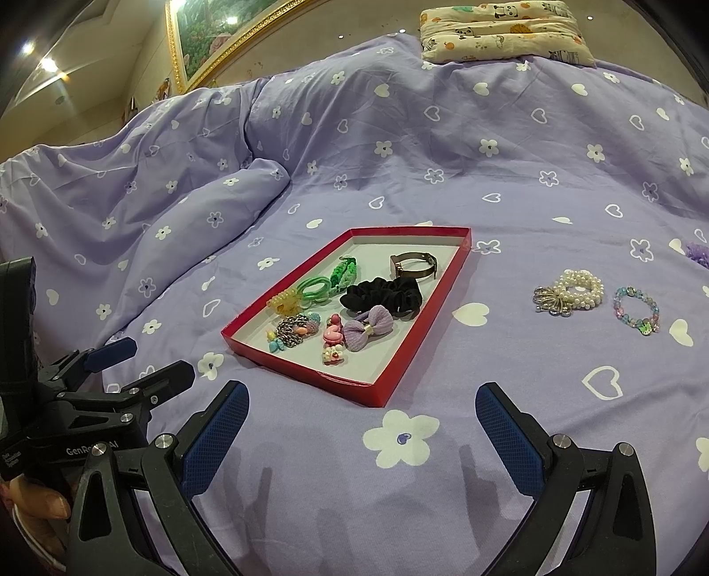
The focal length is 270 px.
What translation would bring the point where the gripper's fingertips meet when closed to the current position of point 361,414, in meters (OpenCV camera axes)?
(0.000, 0.035, 0.038)

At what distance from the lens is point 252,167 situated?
0.763 metres

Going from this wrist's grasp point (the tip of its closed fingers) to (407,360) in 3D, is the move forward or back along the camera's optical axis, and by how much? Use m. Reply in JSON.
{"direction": "forward", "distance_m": 0.078}

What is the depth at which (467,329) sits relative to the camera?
0.229m

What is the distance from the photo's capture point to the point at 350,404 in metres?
0.180

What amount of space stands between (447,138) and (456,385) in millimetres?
530

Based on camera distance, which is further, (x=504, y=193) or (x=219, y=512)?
(x=504, y=193)

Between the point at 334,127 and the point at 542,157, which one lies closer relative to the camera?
the point at 542,157

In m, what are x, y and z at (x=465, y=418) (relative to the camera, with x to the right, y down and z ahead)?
(0.066, 0.072, 0.152)

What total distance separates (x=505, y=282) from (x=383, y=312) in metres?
0.146

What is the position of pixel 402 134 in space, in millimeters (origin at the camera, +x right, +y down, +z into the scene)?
(97, -387, 531)

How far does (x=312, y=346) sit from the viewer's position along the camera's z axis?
0.272 m

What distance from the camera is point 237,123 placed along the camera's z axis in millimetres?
747

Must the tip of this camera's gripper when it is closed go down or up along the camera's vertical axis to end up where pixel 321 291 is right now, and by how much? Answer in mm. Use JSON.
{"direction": "up", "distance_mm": 51}

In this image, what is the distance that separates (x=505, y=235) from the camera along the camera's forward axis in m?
0.355

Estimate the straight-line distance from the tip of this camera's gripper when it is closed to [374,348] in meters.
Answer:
0.115

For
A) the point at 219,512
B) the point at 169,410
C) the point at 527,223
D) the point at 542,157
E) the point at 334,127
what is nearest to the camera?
the point at 219,512

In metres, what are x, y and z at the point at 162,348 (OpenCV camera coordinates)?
(-0.306, 0.070, 0.339)

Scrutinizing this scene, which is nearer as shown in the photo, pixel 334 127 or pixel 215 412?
pixel 215 412

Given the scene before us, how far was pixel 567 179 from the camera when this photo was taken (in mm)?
381

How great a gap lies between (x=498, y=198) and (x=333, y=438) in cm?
46.7

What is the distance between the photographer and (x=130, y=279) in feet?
1.533

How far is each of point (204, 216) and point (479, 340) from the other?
0.675m

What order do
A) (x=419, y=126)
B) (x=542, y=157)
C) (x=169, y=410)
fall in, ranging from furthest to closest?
(x=419, y=126) → (x=542, y=157) → (x=169, y=410)

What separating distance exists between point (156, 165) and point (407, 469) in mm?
941

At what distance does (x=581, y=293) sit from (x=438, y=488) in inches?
9.50

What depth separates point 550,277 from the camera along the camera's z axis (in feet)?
0.837
